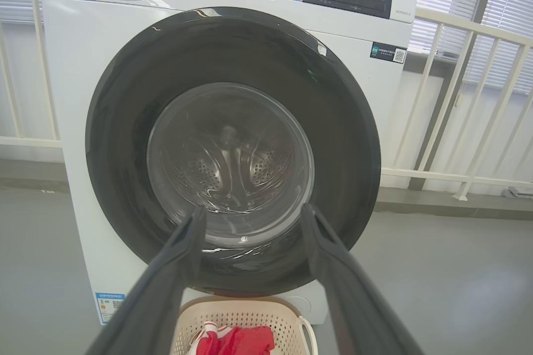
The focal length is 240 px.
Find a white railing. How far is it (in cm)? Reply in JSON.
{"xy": [445, 20], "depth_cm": 116.0}
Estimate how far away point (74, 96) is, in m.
0.389
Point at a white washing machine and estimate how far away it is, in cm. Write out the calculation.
Location: (224, 96)
Opposite edges: (65, 161), (379, 161)
Span in the image = 379 − 65 = 314 px
Real span ≈ 54.2 cm
Depth = focal length × real span / span in the image = 240 × 54.2 / 314 = 41.4 cm
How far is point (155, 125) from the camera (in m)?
0.420
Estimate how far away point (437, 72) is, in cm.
134.0
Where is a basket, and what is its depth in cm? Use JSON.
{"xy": [244, 313], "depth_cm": 57.8}
